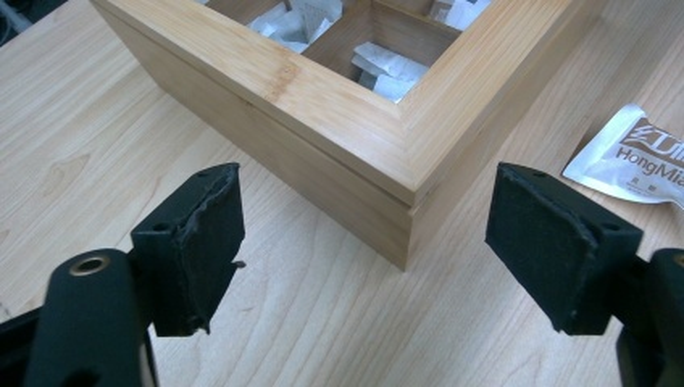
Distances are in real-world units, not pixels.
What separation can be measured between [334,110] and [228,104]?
0.070 metres

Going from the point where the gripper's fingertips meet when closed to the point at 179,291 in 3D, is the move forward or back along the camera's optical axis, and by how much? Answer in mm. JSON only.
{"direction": "back", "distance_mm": 43}

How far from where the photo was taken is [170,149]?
23.7 centimetres

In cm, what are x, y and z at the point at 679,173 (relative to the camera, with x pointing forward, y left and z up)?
(16.2, -15.7, 1.0)

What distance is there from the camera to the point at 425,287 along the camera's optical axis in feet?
0.578

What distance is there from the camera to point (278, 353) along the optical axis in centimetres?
17.1

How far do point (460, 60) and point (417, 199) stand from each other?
0.054m

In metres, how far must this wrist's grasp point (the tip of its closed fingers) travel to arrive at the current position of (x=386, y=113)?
0.029

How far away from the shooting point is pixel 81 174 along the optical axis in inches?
9.34

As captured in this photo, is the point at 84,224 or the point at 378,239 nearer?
the point at 378,239

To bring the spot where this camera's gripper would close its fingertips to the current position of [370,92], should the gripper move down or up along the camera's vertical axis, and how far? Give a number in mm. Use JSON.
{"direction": "up", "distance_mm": 37}

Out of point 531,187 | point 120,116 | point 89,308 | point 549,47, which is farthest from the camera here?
point 120,116

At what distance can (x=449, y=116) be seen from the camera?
0.365 ft

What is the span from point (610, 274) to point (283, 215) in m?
0.165

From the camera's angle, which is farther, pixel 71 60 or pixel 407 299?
pixel 71 60

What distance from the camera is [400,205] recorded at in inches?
4.58

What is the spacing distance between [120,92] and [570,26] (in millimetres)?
299

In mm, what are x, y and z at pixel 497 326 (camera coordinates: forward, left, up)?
(164, -73, -63)

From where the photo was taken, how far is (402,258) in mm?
162

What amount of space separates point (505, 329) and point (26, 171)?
1.050ft

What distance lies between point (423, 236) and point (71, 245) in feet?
0.690

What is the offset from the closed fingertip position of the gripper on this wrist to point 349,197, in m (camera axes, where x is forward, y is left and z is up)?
(0.035, 0.007, 0.000)

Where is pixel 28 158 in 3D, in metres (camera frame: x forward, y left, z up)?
(0.250, 0.226, 0.025)

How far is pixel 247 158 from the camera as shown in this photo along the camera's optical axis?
0.225 meters

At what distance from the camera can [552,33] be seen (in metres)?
0.131

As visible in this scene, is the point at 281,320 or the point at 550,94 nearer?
the point at 281,320

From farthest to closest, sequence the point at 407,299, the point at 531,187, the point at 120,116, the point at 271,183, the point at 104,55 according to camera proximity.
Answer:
the point at 104,55
the point at 120,116
the point at 271,183
the point at 407,299
the point at 531,187
